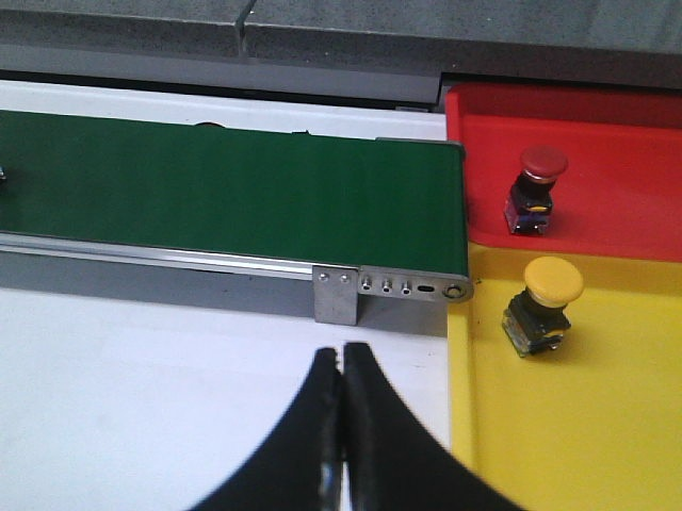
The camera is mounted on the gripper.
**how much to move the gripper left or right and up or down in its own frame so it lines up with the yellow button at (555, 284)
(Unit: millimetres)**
right by 138 mm, then down by 76 mm

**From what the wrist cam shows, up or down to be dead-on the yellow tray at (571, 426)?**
down

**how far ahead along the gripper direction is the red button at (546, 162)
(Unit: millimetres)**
330 mm

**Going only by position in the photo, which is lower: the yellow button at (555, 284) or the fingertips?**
the fingertips

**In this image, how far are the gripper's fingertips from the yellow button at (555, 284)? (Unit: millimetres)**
269 mm

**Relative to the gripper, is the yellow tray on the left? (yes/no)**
no

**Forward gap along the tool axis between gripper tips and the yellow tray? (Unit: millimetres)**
196 mm

